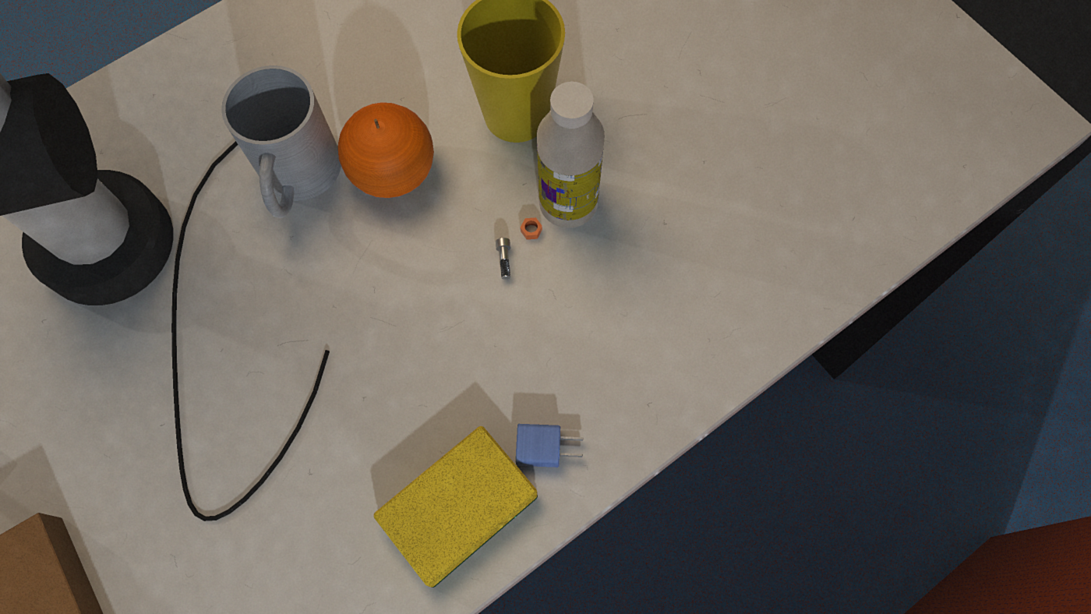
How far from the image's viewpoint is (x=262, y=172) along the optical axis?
67.0 cm

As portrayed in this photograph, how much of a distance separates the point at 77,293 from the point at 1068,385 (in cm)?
151.7

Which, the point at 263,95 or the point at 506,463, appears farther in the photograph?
the point at 263,95

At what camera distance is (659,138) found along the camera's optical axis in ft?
2.527

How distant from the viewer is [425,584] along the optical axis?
2.035 ft

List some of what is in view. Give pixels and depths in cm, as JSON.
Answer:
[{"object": "bottle", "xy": [570, 157], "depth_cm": 63.5}, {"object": "charger", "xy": [541, 445], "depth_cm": 65.9}]

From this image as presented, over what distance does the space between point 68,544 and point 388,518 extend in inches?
9.46

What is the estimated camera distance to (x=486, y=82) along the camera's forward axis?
67.4 cm

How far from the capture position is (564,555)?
4.637 feet

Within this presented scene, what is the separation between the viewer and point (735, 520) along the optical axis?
143.0cm

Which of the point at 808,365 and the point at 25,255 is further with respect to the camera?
the point at 808,365

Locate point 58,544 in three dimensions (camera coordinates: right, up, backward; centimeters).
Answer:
(-35.3, -17.2, -63.2)

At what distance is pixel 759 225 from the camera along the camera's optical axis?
740 mm

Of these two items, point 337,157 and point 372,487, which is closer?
point 372,487

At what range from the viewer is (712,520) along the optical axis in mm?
1430

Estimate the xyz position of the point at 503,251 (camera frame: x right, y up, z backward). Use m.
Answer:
(-0.035, 0.046, -0.723)

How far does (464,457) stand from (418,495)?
4.3 cm

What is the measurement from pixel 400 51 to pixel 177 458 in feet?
1.331
